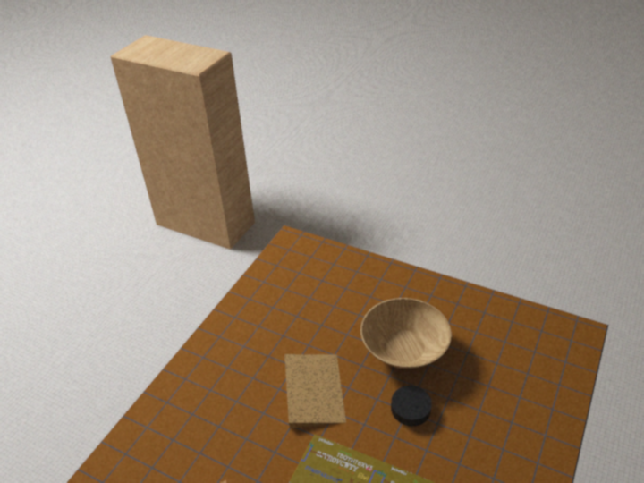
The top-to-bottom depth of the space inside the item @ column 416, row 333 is 36 mm.
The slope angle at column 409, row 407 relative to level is 0 degrees.
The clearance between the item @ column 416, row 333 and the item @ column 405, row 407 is 24 mm.
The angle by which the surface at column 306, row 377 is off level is 10 degrees.
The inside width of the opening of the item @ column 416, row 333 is 129 mm.
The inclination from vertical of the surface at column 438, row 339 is 46 degrees.
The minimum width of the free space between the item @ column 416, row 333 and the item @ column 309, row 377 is 53 mm.
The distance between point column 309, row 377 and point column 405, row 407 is 147 mm.
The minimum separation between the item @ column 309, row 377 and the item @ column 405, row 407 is 65 mm.
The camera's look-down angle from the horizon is 41 degrees.
